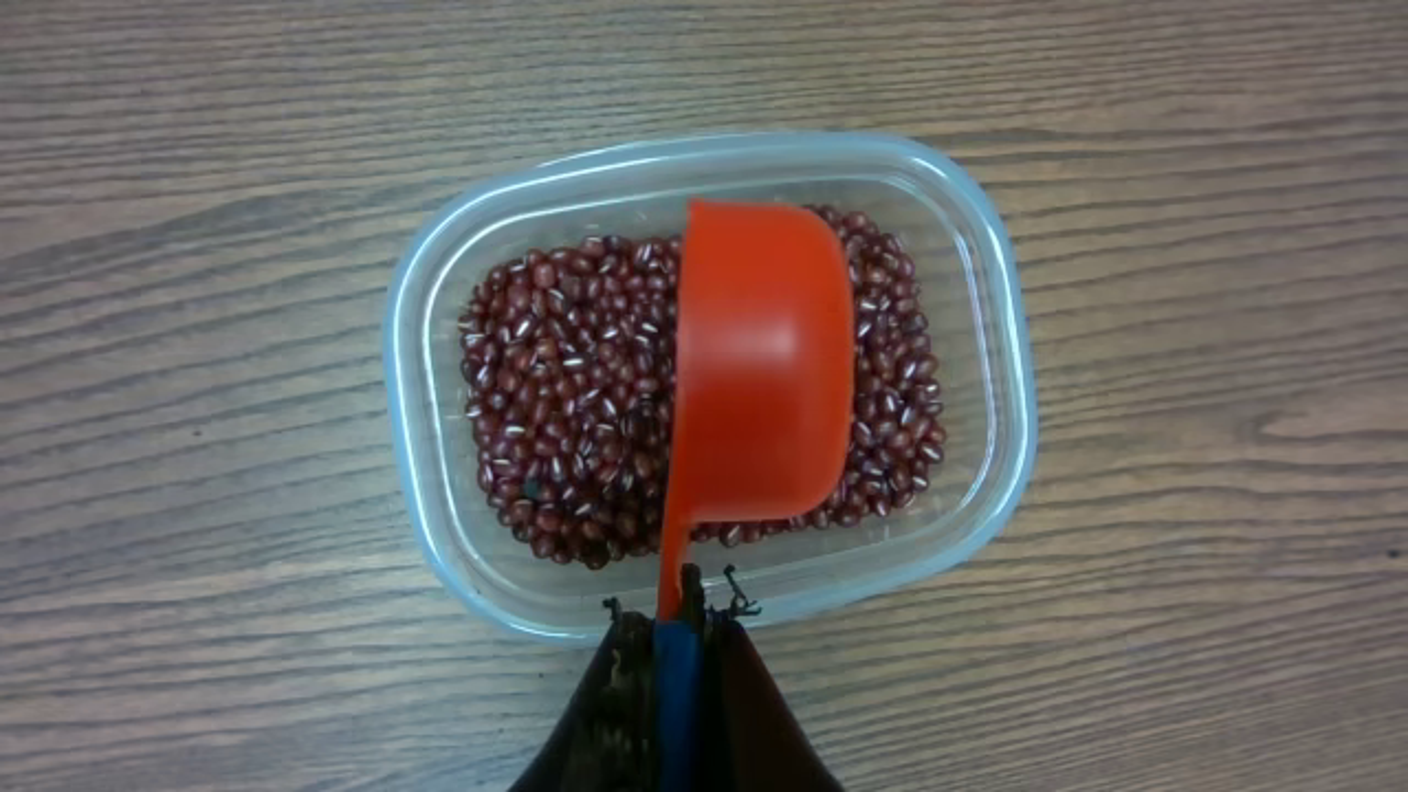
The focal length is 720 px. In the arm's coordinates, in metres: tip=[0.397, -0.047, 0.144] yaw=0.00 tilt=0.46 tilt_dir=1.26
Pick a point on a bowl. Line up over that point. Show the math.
Bowl: pixel (612, 190)
Spot straight below the gripper: (642, 517)
Offset right in the picture ≈ -0.009 m
Offset up in the picture ≈ 0.084 m
Picture right, in the arm's axes = (cos(yaw), sin(yaw)) = (cos(0.00), sin(0.00)) = (1.000, 0.000)
Picture up, in the arm's axes = (-sin(yaw), cos(yaw)) = (0.000, 1.000)
Move = offset right * picture right + offset up * picture up = -0.009 * (1.000, 0.000) + 0.084 * (0.000, 1.000) = (-0.009, 0.084) m
New position = tip + move = (0.397, -0.047) + (-0.009, 0.084) = (0.388, 0.037) m
Length of the move = sqrt((-0.009)^2 + 0.084^2) = 0.084 m
Already lined up (within 0.02 m)? 0.084 >= 0.02, so no
